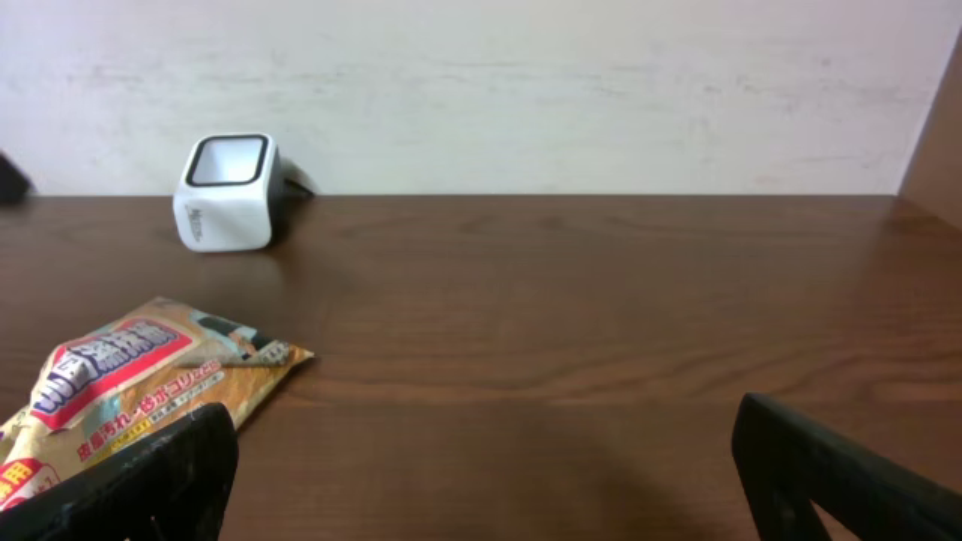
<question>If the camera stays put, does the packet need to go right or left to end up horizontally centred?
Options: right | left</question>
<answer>right</answer>
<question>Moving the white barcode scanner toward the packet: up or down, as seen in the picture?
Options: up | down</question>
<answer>down</answer>
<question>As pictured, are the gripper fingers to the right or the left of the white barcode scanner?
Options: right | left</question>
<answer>right</answer>
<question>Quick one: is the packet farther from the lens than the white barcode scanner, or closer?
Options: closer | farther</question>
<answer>closer</answer>
